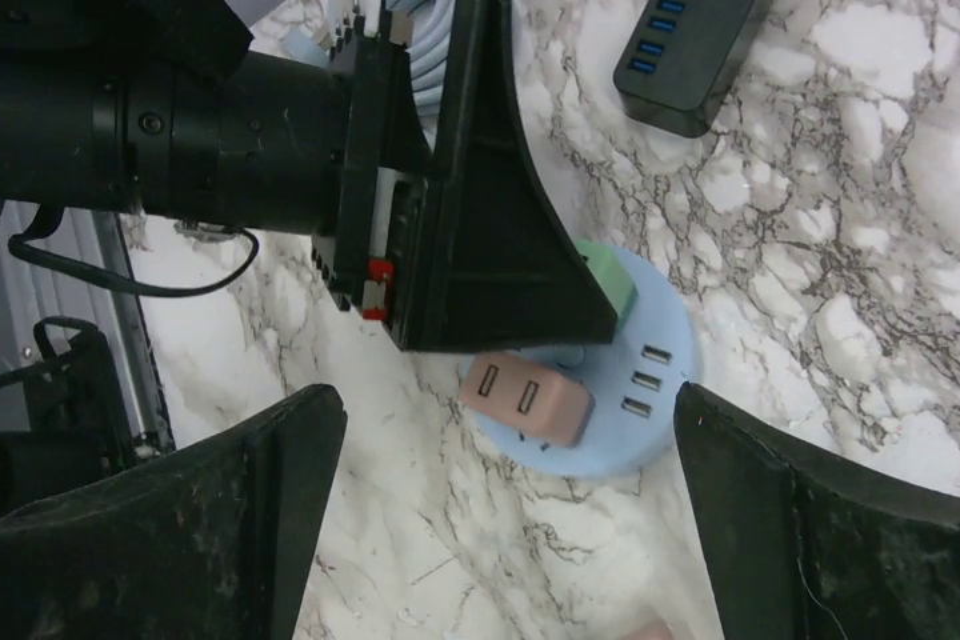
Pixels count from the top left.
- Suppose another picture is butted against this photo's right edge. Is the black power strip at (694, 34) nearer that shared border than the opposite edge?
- Yes.
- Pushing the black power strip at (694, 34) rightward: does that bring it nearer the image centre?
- No.
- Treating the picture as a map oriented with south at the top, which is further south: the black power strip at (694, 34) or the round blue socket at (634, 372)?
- The black power strip.
